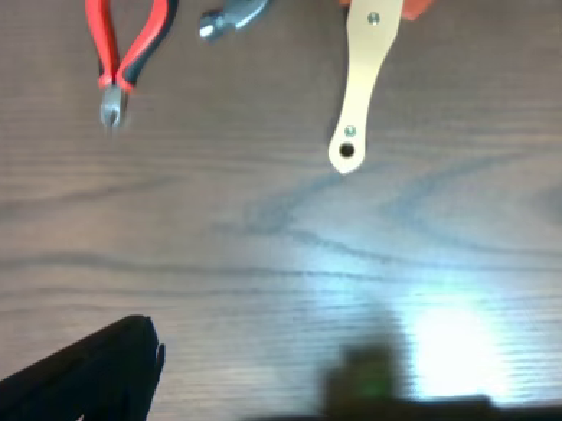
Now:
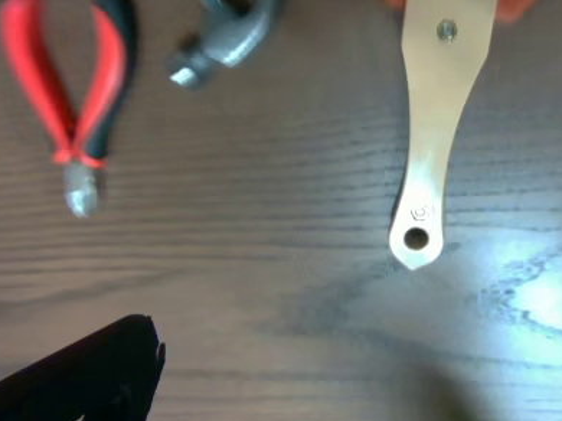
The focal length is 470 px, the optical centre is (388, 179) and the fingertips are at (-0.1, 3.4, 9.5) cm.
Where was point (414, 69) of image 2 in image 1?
[353, 40]
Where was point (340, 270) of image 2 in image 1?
[292, 182]
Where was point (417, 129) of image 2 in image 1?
[351, 77]
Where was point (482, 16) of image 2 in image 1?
[393, 11]
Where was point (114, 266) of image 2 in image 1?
[119, 171]
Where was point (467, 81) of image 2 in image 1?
[384, 49]
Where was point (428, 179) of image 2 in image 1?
[357, 109]
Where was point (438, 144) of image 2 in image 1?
[364, 88]
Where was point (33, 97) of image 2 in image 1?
[96, 38]
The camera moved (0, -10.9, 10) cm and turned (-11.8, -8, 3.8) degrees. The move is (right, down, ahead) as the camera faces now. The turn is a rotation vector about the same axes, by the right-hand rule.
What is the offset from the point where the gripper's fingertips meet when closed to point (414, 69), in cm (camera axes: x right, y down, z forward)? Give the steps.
In image 1: (353, 40)
Lens distortion: small
With the camera's turn undone = (353, 40) rotated by (11.8, 8, -3.8) degrees = (405, -73)
Shift in y = -73 - 69 = -142 px
Pixels from centre = -73 - 179 = -252 px
Depth = (focal length * move down - pixels from centre * move ahead) / shift = (470 * (-10.9) - (-252) * 10) / (-142) = (-5123 - (-2520)) / (-142) = -2603 / (-142) = 18.3 cm
Right of the camera = (x - centre x) * depth / focal length = (414 - 388) * 18.3 / 470 = 1.0 cm
Down from the camera = (y - centre y) * depth / focal length = (69 - 179) * 18.3 / 470 = -4.3 cm
Offset = (right, down, depth) - fingertips = (1.0, -4.3, 18.3) - (-0.1, 3.4, 9.5) = (1.1, -7.7, 8.8) cm
If I closed now, would that point be between the fingertips? no
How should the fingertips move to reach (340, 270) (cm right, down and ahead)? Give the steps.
In image 1: (292, 182)
Lens distortion: small
With the camera's turn undone = (292, 182) rotated by (11.8, 8, -3.8) degrees = (355, 89)
Shift in y = 89 - 270 = -181 px
Pixels from centre = 89 - 179 = -90 px
Depth = (focal length * move down - pixels from centre * move ahead) / shift = (470 * (-10.9) - (-90) * 10) / (-181) = (-5123 - (-900)) / (-181) = -4223 / (-181) = 23.3 cm
Right of the camera = (x - centre x) * depth / focal length = (340 - 388) * 23.3 / 470 = -2.4 cm
Down from the camera = (y - centre y) * depth / focal length = (270 - 179) * 23.3 / 470 = 4.5 cm
Offset = (right, down, depth) - fingertips = (-2.4, 4.5, 23.3) - (-0.1, 3.4, 9.5) = (-2.3, 1.1, 13.8) cm
If I closed now, would that point be between the fingertips? no
